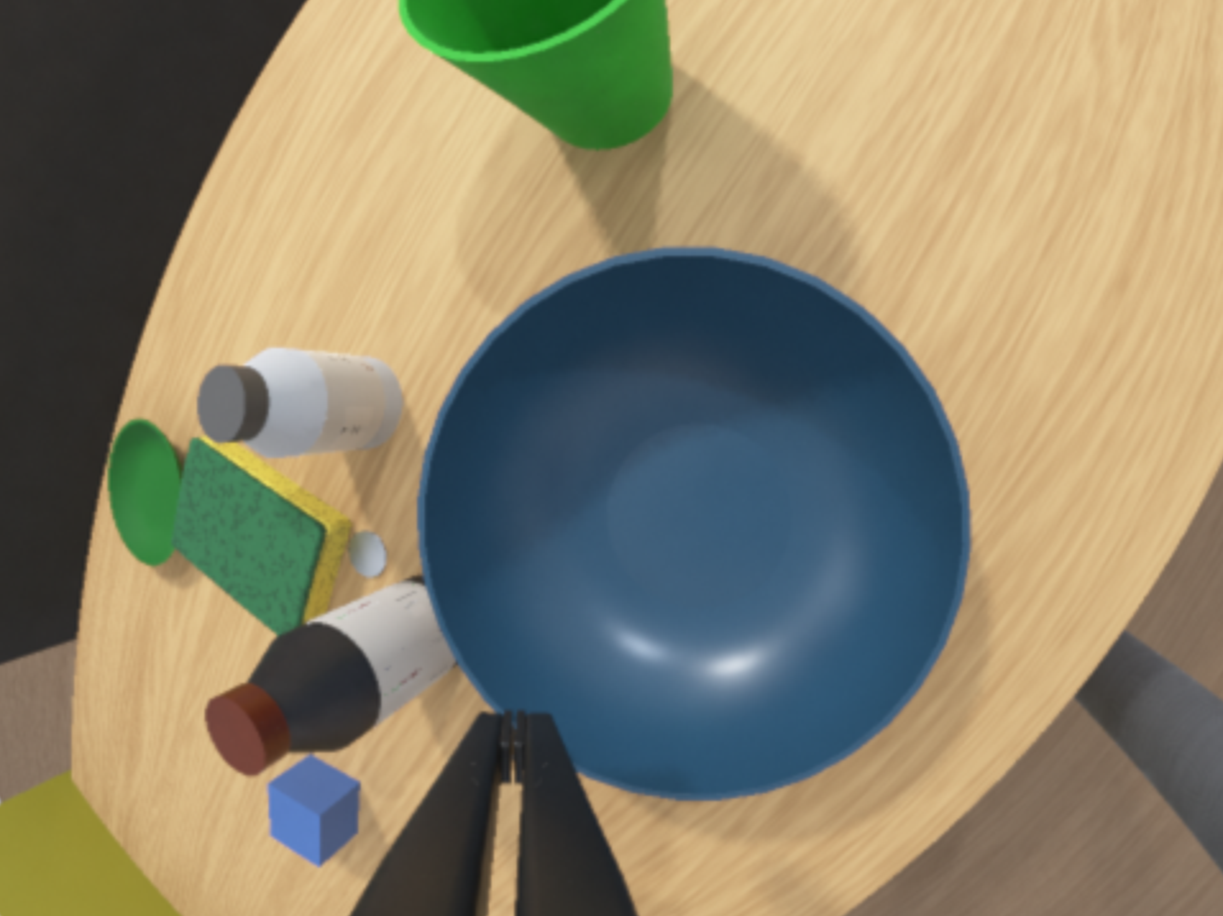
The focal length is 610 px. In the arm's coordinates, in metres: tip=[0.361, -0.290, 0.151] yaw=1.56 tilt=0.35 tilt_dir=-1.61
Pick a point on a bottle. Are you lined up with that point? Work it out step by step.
Bottle: at (331, 679)
Spot straight below the gripper: (635, 584)
Offset right in the image: about -0.086 m
Offset up in the image: about -0.019 m
Image right, in the arm's axes = (cos(yaw), sin(yaw)) = (cos(1.56), sin(1.56)) = (0.011, 1.000)
Image up, in the arm's axes = (-sin(yaw), cos(yaw)) = (-1.000, 0.011)
Move = offset right * image right + offset up * image up = -0.086 * (0.011, 1.000) + (-0.019) * (-1.000, 0.011) = (0.018, -0.086) m
Goal = tip + move = (0.361, -0.290) + (0.018, -0.086) = (0.379, -0.376) m
Distance to move = sqrt(0.018^2 + (-0.086)^2) = 0.088 m
Lined up (within 0.02 m)? 0.088 >= 0.02, so no
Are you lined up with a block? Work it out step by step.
Block: at (313, 809)
Spot straight below the gripper: (635, 584)
Offset right in the image: about -0.168 m
Offset up in the image: about -0.145 m
Image right, in the arm's axes = (cos(yaw), sin(yaw)) = (cos(1.56), sin(1.56)) = (0.011, 1.000)
Image up, in the arm's axes = (-sin(yaw), cos(yaw)) = (-1.000, 0.011)
Move = offset right * image right + offset up * image up = -0.168 * (0.011, 1.000) + (-0.145) * (-1.000, 0.011) = (0.143, -0.170) m
Goal = tip + move = (0.361, -0.290) + (0.143, -0.170) = (0.504, -0.460) m
Distance to move = sqrt(0.143^2 + (-0.170)^2) = 0.222 m
Lined up (within 0.02 m)? 0.222 >= 0.02, so no
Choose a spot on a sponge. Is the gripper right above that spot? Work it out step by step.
Sponge: at (257, 536)
Spot straight below the gripper: (635, 584)
Offset right in the image: about -0.195 m
Offset up in the image: about 0.010 m
Image right, in the arm's axes = (cos(yaw), sin(yaw)) = (cos(1.56), sin(1.56)) = (0.011, 1.000)
Image up, in the arm's axes = (-sin(yaw), cos(yaw)) = (-1.000, 0.011)
Move = offset right * image right + offset up * image up = -0.195 * (0.011, 1.000) + 0.010 * (-1.000, 0.011) = (-0.012, -0.195) m
Goal = tip + move = (0.361, -0.290) + (-0.012, -0.195) = (0.349, -0.485) m
Distance to move = sqrt((-0.012)^2 + (-0.195)^2) = 0.195 m
Lined up (within 0.02 m)? 0.195 >= 0.02, so no
